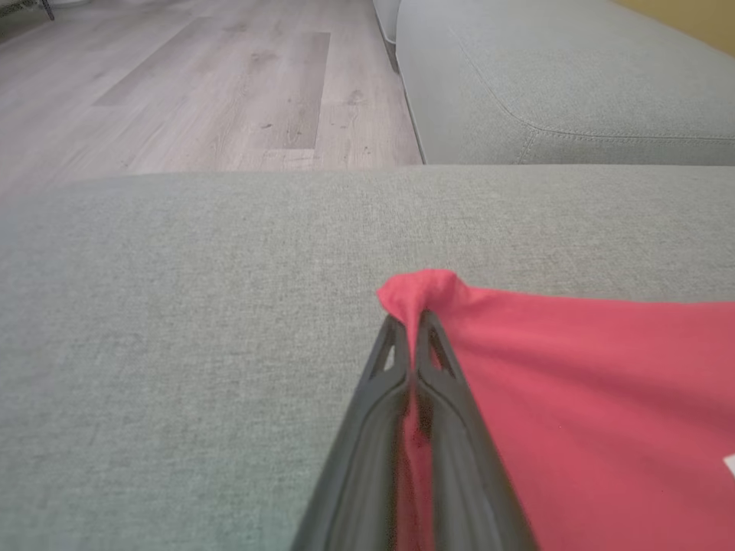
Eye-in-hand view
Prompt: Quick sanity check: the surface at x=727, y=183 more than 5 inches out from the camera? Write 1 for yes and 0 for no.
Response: 1

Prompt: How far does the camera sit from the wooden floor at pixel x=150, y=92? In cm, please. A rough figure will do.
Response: 135 centimetres

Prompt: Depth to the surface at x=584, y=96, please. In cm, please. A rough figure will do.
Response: 43 centimetres

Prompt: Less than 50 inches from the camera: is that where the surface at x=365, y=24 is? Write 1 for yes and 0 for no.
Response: 0

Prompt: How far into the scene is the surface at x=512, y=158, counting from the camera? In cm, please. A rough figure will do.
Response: 44 centimetres

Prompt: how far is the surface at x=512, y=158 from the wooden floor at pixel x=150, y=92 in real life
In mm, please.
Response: 1370 millimetres

